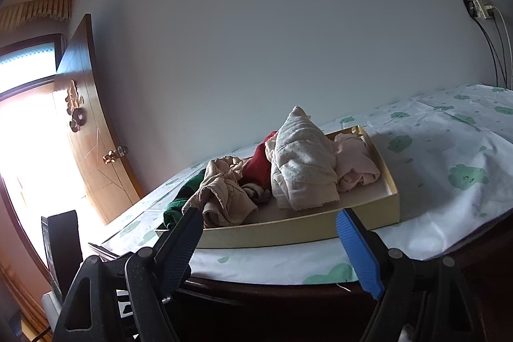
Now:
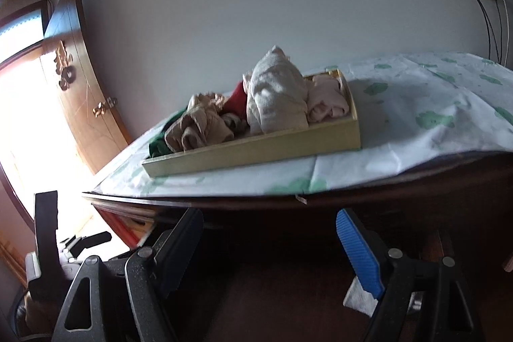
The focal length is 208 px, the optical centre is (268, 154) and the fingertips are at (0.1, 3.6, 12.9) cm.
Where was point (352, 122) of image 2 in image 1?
[391, 198]
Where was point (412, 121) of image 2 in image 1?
[446, 181]
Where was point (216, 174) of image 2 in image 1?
[242, 255]
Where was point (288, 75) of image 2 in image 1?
[316, 142]
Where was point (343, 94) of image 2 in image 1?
[370, 156]
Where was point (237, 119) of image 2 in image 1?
[260, 190]
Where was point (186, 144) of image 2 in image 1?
[206, 220]
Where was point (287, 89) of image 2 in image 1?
[316, 159]
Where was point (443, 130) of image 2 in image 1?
[480, 189]
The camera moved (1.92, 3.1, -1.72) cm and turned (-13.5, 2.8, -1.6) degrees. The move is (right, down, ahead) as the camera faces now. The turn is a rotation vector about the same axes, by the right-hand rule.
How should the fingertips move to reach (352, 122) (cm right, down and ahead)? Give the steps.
Same point in image 1: (391, 198)
Lens distortion: too large to triangulate
Estimated depth ≈ 17.0 cm
Right of the camera ≈ 7.3 cm
Down from the camera ≈ -2.8 cm
From the fingertips = (right, down, depth) - fingertips = (7.3, -2.8, 17.0) - (0.1, 3.6, 12.9) = (7.2, -6.4, 4.1) cm
Is that point where the fingertips would close? no
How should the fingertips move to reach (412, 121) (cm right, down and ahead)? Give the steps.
Same point in image 1: (446, 181)
Lens distortion: too large to triangulate
Estimated depth ≈ 18.1 cm
Right of the camera ≈ 15.5 cm
Down from the camera ≈ -3.5 cm
From the fingertips = (right, down, depth) - fingertips = (15.5, -3.5, 18.1) - (0.1, 3.6, 12.9) = (15.4, -7.1, 5.2) cm
Is that point where the fingertips would close? no
